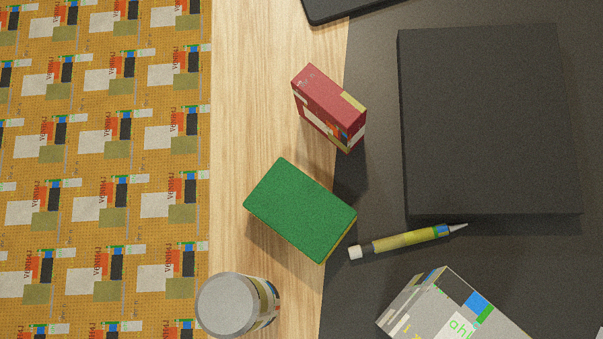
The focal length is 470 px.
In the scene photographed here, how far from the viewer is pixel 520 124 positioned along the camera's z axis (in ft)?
1.644

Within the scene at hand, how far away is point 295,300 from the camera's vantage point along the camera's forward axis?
503 mm

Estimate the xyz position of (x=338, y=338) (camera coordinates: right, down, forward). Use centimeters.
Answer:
(3.8, 17.5, 48.8)

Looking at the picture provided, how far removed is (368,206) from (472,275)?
128 millimetres

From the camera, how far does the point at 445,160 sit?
49.8 cm

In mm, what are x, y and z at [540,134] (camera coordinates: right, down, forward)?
(252, -37, 496)

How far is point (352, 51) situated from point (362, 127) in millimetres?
124

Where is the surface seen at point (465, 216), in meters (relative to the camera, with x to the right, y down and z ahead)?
(0.171, 0.049, 0.493)

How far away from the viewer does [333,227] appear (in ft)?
1.576

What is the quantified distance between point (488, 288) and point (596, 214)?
0.458 ft

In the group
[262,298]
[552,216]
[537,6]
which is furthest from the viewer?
[537,6]

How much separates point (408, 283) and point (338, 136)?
0.553 feet

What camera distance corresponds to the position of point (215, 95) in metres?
0.574

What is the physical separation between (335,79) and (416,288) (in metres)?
0.278

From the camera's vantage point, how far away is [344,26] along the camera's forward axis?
582 mm

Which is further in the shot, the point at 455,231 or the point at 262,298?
the point at 455,231

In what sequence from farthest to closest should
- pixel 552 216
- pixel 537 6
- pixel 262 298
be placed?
pixel 537 6 > pixel 552 216 > pixel 262 298

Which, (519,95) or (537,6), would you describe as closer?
(519,95)

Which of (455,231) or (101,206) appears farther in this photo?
(101,206)

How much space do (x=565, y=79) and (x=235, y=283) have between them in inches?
17.08

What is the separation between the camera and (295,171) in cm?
49.9

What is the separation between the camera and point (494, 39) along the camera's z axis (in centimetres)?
52.9

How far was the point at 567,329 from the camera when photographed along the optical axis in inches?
18.50
